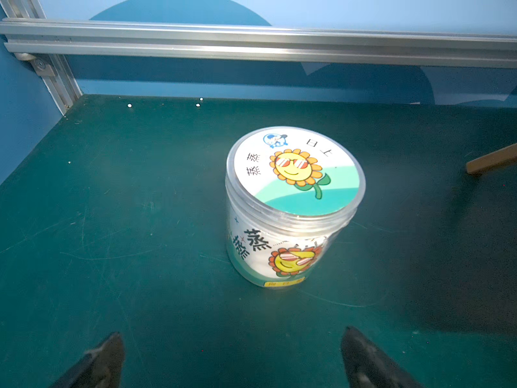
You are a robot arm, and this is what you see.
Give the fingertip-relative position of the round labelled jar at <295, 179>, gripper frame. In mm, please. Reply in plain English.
37 mm right, 48 mm up and 53 mm forward, relative to the hand.
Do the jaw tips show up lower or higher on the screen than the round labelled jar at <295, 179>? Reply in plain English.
The jaw tips are lower in the frame.
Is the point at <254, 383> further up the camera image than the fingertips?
No.
